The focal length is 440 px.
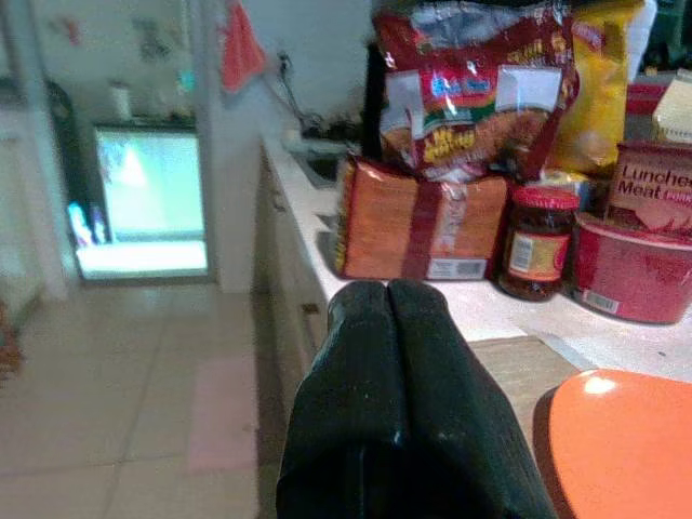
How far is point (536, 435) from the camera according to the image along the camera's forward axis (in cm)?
26.8

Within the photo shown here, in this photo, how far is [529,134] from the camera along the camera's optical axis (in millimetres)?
431

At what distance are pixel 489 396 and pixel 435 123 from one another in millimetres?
390

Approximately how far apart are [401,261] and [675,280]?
0.251 metres

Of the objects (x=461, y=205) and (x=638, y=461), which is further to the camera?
(x=461, y=205)

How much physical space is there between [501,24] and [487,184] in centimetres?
16.2

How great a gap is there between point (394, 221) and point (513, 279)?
0.138 meters

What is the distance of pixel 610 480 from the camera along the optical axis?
228 millimetres

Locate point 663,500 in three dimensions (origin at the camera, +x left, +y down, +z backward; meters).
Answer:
(-0.166, 0.127, -0.228)

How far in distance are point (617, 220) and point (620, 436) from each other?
9.76 inches

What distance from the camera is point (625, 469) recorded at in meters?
0.239

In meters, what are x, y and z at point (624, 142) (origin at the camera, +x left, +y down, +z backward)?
(-0.266, -0.115, -0.415)

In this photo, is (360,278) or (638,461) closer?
(638,461)

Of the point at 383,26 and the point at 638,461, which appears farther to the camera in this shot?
the point at 383,26

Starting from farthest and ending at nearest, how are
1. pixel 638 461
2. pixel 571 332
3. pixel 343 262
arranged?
pixel 343 262 > pixel 571 332 > pixel 638 461

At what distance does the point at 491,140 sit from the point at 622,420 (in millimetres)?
271

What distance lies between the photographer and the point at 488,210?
44.9cm

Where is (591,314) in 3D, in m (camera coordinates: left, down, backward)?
(-0.245, 0.054, -0.434)

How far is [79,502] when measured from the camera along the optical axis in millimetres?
966

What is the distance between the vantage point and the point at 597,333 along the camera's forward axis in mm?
398

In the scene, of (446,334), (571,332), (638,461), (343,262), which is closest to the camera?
(446,334)

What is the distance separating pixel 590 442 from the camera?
0.250 m

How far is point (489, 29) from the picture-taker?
0.439 m
